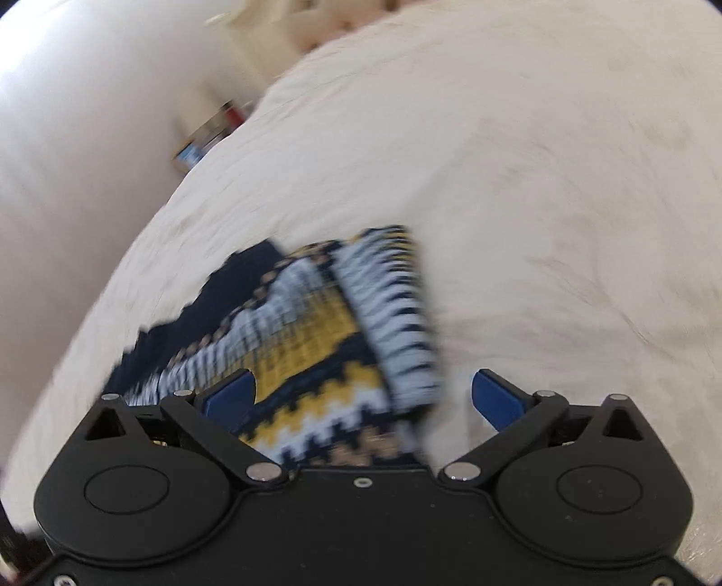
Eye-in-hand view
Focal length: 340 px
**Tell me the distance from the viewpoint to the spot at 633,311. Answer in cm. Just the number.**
10.4

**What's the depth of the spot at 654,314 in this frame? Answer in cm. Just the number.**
9.8

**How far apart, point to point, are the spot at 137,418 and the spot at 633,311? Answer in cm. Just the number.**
17.5

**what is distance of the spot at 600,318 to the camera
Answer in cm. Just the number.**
11.1

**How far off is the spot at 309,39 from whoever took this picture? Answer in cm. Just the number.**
83.9

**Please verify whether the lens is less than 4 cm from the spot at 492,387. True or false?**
false

